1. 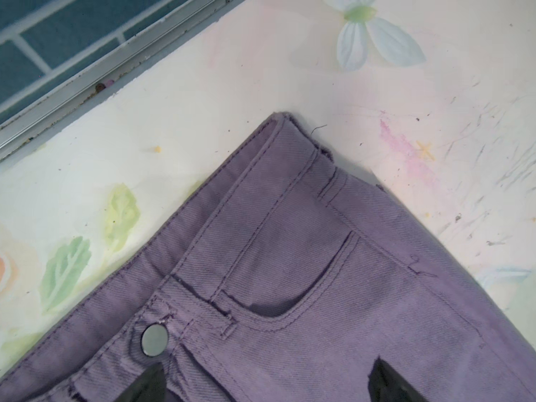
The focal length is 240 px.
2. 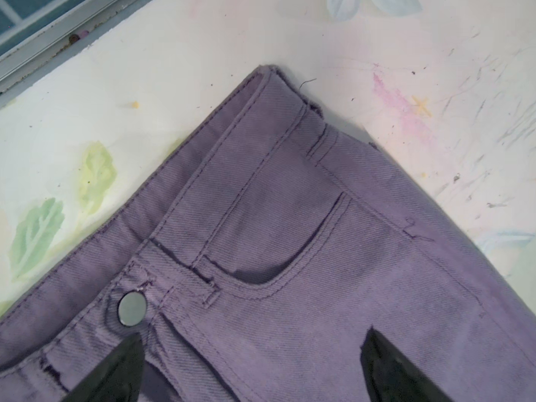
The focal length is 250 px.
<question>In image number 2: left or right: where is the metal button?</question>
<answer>Left.</answer>
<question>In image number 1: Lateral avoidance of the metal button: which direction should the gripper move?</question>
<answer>Right.</answer>
